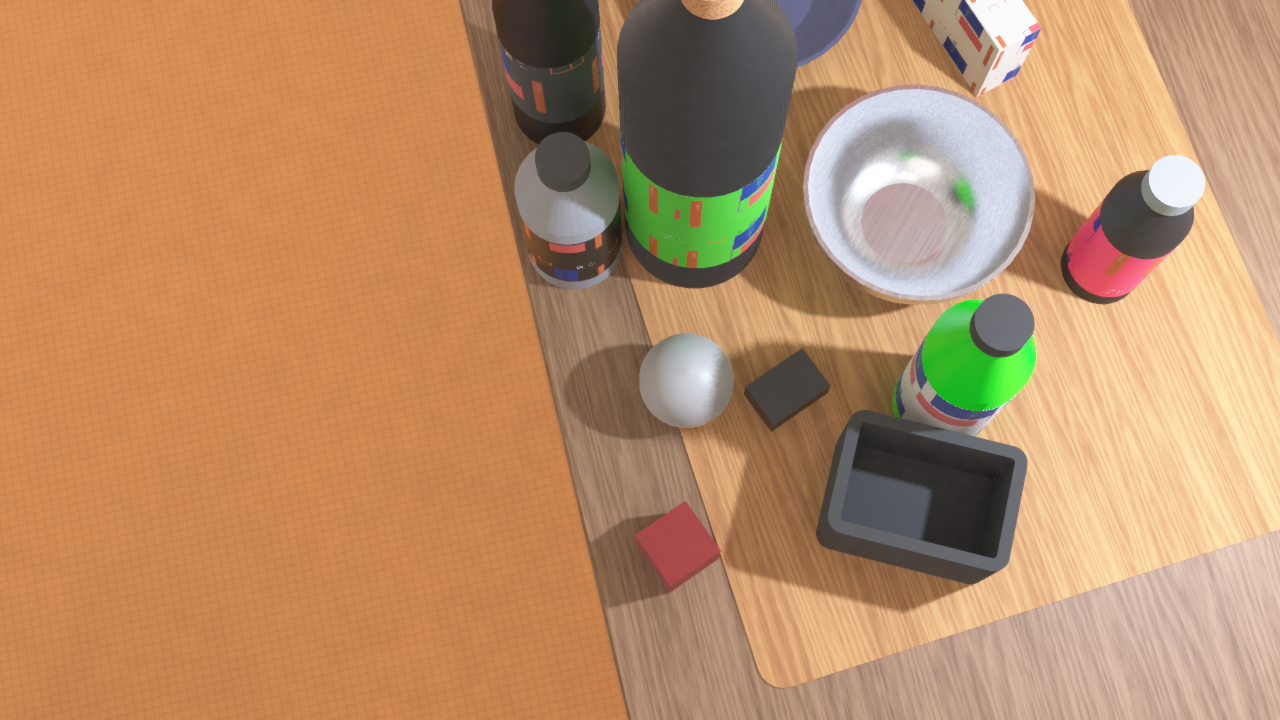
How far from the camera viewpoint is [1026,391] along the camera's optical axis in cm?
91.5

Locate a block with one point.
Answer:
(786, 389)

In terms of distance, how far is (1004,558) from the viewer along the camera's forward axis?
2.710ft

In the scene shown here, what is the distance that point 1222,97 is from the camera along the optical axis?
0.967m

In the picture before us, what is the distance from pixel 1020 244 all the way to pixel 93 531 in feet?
4.204

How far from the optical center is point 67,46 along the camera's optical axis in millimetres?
1941

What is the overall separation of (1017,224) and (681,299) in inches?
8.25

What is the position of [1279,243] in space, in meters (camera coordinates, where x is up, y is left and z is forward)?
(0.074, -0.404, 0.940)

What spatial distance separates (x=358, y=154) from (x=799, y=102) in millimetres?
1043

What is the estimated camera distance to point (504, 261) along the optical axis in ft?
6.095

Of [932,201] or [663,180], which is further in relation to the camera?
[932,201]

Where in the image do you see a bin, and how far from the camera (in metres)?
(922, 498), 0.895 metres

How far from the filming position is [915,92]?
0.908 meters

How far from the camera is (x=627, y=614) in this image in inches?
34.74

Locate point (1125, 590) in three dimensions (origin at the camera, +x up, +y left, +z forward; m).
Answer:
(-0.137, -0.288, 0.884)

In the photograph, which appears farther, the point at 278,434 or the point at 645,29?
the point at 278,434

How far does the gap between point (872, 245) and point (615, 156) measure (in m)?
0.174

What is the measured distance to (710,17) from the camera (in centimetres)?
65.5

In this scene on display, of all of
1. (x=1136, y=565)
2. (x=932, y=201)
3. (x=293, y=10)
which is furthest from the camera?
(x=293, y=10)
